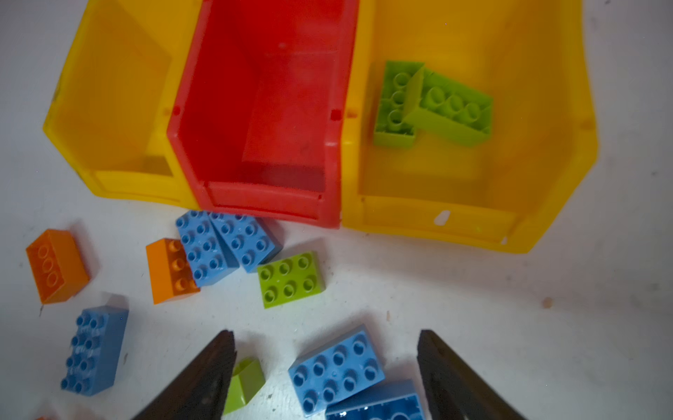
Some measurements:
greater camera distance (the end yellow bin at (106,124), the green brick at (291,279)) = The end yellow bin
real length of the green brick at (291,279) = 50 millimeters
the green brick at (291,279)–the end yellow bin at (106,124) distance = 240 millimeters
